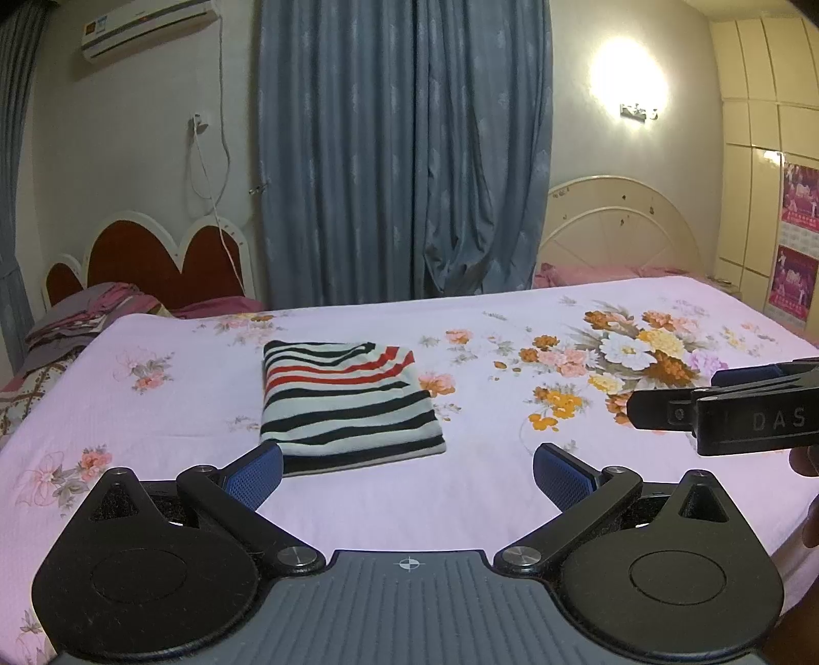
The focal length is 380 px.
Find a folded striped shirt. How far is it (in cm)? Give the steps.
Position in the image: (348, 399)
Edge pixels: (262, 411), (428, 390)
Size in the image = sqrt((428 - 262)^2 + (411 - 390)^2) = 167 px
Physical size ≈ 21.5 cm
Depth = focal length * physical size / size in the image = 380 * 21.5 / 167 = 48.9 cm
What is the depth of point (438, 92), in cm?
155.0
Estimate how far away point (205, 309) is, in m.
1.727
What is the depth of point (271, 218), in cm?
169.4
